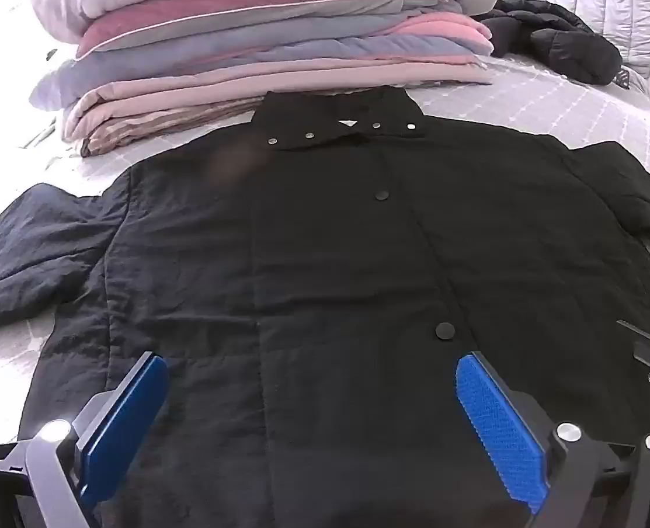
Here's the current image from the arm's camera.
From the camera, how far is the surface at (225, 436)?
a: 20.0 cm
b: 14.0 cm
c: 9.8 cm
Answer: a
Which is nearer to the camera, would you say: the large black quilted snap-button coat @ (312, 270) or the surface at (427, 151)?
a: the large black quilted snap-button coat @ (312, 270)
b: the surface at (427, 151)
Answer: a
Which is further off, the surface at (381, 407) or the surface at (209, 162)?
a: the surface at (209, 162)
b: the surface at (381, 407)
Answer: a
Relative to the camera, is the surface at (278, 128) nearer than the surface at (303, 199)?
a: Yes
b: No
Answer: b
